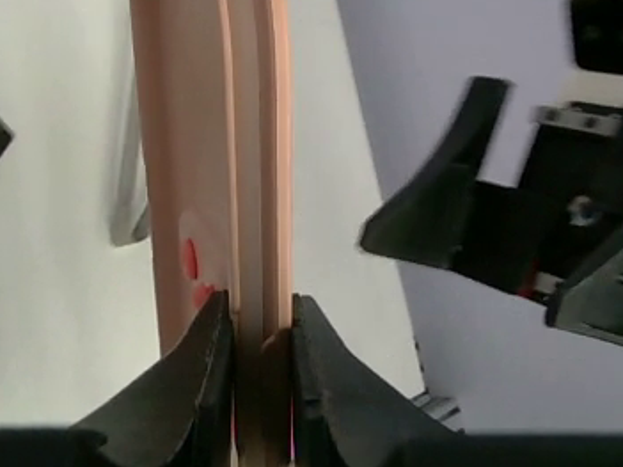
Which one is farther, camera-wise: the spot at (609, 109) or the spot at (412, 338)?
the spot at (412, 338)
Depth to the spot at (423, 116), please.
~0.956 meters
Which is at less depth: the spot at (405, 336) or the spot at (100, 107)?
the spot at (100, 107)
